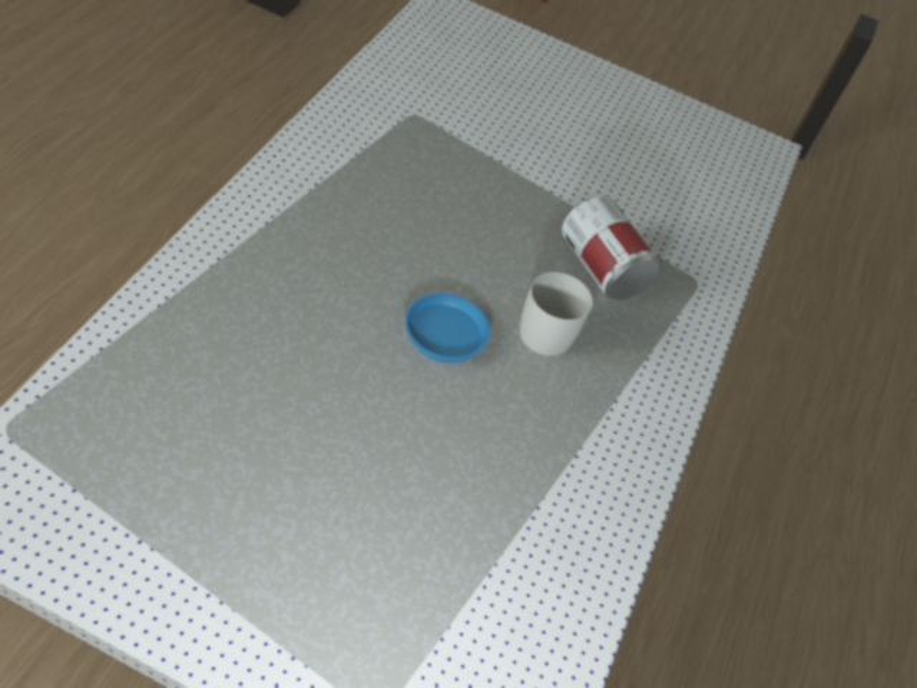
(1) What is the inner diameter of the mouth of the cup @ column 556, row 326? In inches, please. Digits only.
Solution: 3
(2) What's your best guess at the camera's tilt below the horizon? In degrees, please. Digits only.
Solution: 49
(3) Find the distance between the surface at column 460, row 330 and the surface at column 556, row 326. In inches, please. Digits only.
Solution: 4
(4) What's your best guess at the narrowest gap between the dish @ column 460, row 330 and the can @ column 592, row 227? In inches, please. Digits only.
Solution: 6
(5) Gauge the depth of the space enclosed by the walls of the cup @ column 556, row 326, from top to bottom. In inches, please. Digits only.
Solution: 2
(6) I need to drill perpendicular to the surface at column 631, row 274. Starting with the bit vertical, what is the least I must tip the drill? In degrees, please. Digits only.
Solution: 89
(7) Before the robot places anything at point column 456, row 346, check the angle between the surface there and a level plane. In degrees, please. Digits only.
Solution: 0
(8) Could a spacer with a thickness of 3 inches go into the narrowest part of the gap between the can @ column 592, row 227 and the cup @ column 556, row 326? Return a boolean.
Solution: false
